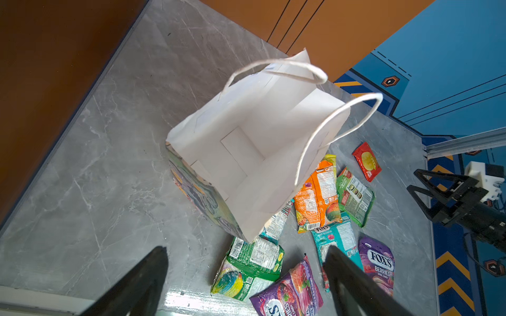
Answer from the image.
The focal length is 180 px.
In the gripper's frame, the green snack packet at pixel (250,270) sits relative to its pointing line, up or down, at 273 millimetres down.
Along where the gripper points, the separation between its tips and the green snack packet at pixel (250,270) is 161 millimetres.
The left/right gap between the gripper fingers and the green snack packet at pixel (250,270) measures 5 millimetres to the right.
